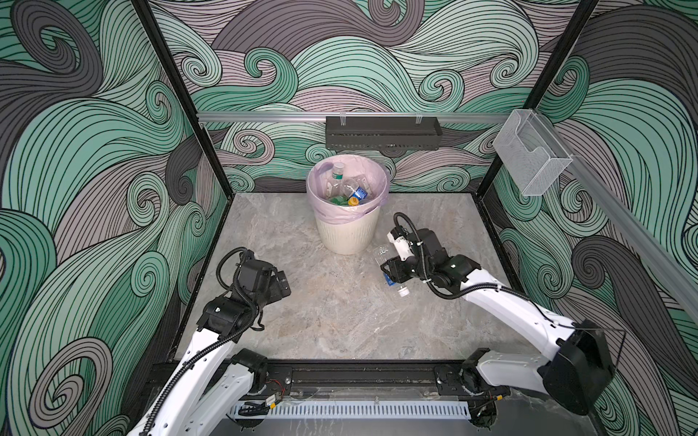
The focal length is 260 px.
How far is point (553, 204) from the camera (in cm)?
85.3
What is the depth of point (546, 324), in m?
0.437
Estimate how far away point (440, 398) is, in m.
0.721
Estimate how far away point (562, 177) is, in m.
0.816
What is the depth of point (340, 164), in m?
0.959
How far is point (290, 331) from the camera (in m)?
0.845
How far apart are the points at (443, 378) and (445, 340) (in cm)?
11.1
